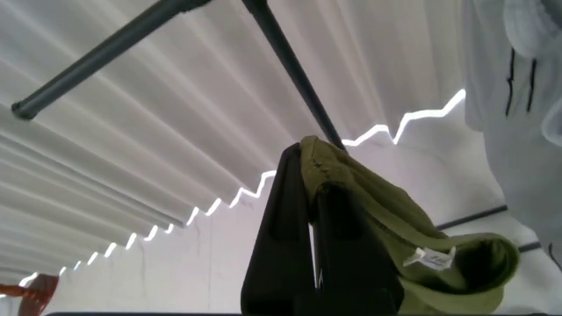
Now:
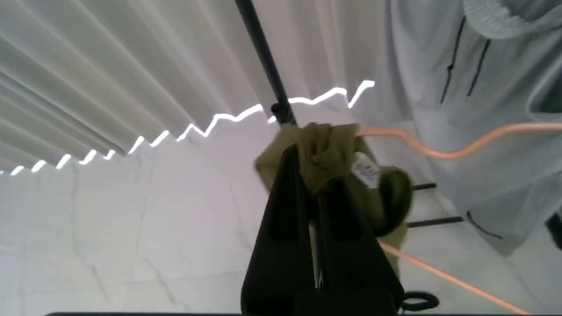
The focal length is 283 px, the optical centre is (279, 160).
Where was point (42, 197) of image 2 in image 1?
[115, 279]
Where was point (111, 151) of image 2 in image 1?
[171, 225]
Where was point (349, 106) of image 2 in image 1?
[394, 142]
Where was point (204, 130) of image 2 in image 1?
[254, 191]
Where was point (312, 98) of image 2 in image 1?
[353, 139]
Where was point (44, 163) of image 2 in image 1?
[115, 246]
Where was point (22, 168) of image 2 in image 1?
[97, 254]
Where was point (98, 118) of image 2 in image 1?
[158, 197]
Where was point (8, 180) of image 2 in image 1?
[85, 269]
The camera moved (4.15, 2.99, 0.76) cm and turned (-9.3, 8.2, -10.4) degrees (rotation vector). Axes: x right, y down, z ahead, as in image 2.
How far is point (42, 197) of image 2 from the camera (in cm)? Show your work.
Same point in image 1: (115, 279)
Lens distortion: small
With the camera's turn undone = (115, 279) rotated by (9.3, -8.2, 10.4) degrees = (49, 201)
Parallax in x = 49 - 42 = 7 px, too small to triangulate
Depth ≈ 160.0 cm
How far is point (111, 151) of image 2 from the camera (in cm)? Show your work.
Same point in image 1: (171, 225)
Lens distortion: small
With the camera's turn undone = (171, 225) rotated by (9.3, -8.2, 10.4) degrees = (118, 156)
Parallax in x = 118 - 111 = 7 px, too small to triangulate
Depth ≈ 163.2 cm
